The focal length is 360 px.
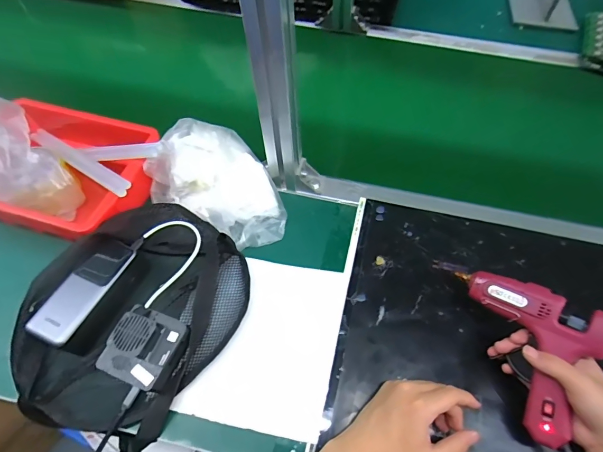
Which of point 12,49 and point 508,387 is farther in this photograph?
point 12,49

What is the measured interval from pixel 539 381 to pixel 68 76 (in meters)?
1.213

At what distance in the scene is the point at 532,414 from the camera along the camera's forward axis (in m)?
0.360

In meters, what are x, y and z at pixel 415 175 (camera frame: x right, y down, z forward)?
(0.308, -0.136, 0.942)

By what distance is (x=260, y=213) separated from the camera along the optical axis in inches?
20.30

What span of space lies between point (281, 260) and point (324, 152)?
638 millimetres

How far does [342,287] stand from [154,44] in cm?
86.2

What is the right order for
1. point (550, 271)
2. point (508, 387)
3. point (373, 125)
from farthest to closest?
point (373, 125), point (550, 271), point (508, 387)

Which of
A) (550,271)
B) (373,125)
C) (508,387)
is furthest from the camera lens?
(373,125)

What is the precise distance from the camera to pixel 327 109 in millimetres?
1001

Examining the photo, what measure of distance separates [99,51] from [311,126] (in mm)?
582

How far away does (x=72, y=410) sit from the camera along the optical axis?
0.416 m

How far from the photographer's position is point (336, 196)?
21.75 inches

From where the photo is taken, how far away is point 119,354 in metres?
0.408

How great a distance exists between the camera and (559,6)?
75.5 centimetres

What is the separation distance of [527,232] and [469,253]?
9.5cm

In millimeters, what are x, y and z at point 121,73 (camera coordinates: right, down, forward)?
(-478, -409, 1012)

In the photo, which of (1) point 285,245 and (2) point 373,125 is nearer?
(1) point 285,245

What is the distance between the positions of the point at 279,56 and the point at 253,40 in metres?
0.028

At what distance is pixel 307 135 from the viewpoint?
1.062 metres

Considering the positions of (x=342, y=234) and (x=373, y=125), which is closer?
(x=342, y=234)

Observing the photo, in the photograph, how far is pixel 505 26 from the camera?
781 millimetres

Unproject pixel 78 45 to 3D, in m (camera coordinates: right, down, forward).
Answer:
(-0.570, -0.465, 0.983)
